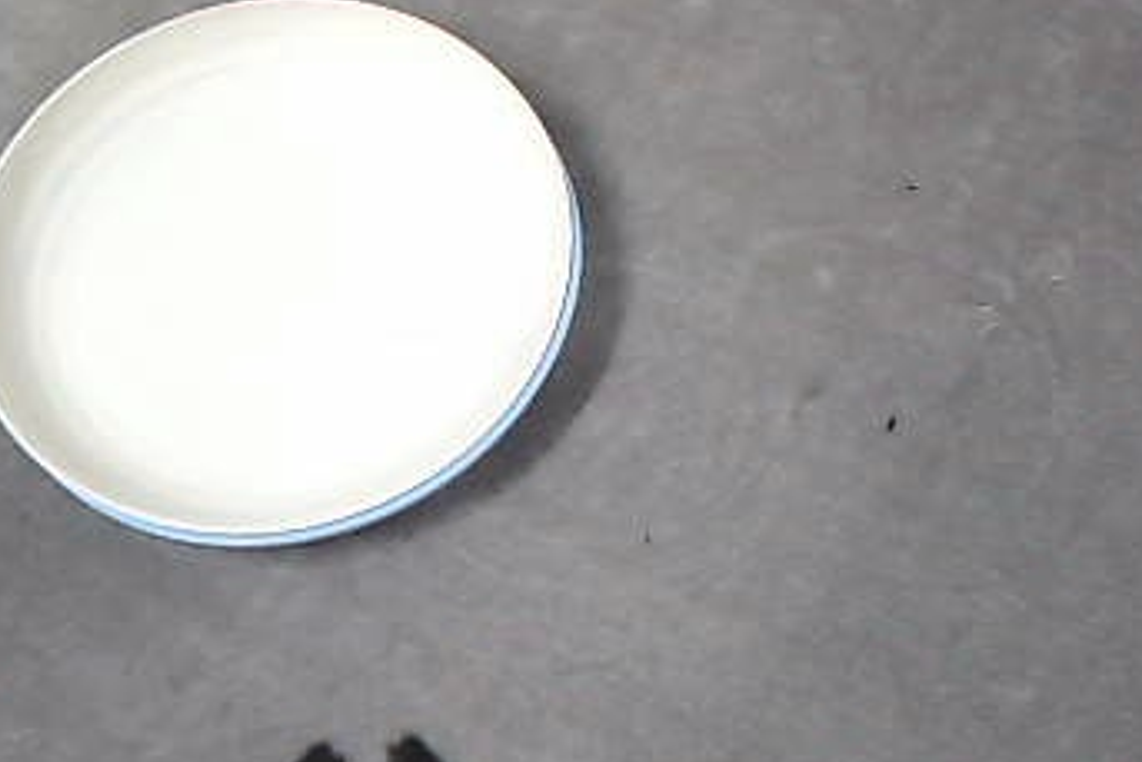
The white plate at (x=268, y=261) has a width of 20.1 cm.
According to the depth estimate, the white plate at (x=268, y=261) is 51.0 cm from the camera.
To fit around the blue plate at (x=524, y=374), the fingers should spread 20.1 cm.
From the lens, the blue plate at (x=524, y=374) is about 46.3 cm away.
